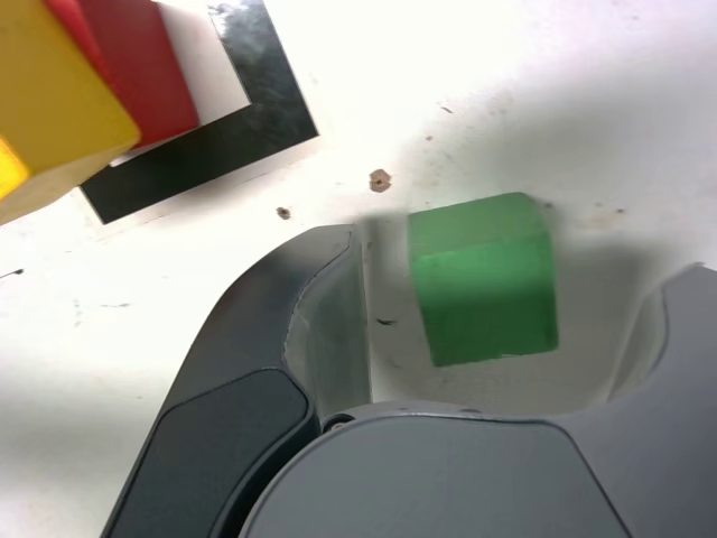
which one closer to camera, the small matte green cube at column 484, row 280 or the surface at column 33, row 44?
The surface at column 33, row 44.
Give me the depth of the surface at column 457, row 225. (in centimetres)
14cm.
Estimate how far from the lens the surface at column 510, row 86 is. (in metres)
0.14m.
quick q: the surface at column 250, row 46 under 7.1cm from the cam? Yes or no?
No.
